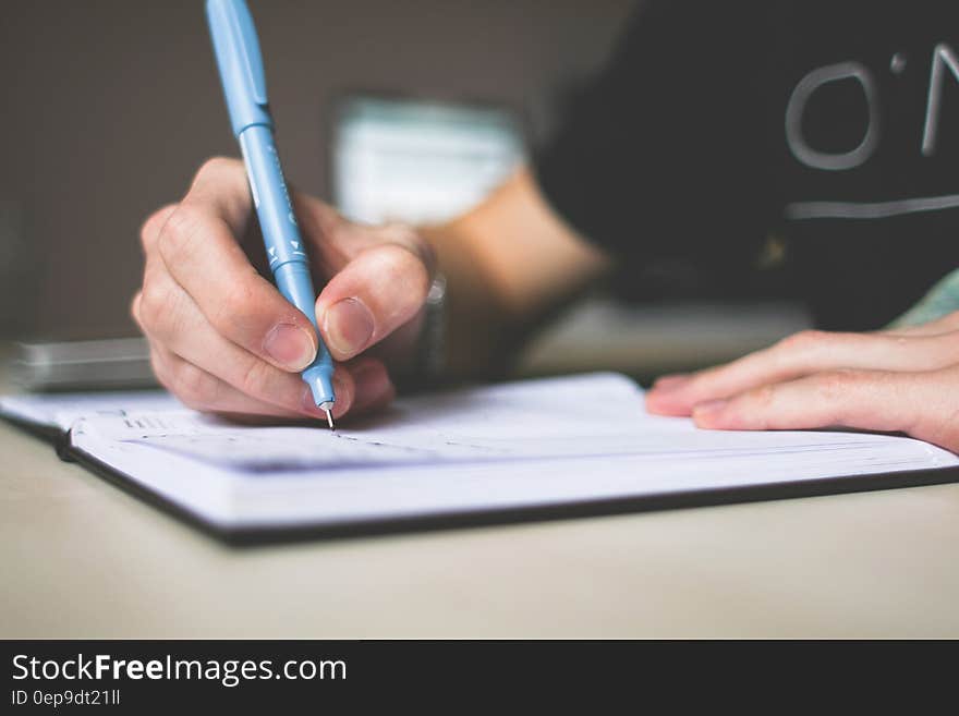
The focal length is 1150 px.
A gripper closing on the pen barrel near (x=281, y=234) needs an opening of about 1 cm.
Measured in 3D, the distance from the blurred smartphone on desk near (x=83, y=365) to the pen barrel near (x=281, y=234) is 16 cm.
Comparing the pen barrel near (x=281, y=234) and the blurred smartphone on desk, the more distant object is the blurred smartphone on desk.
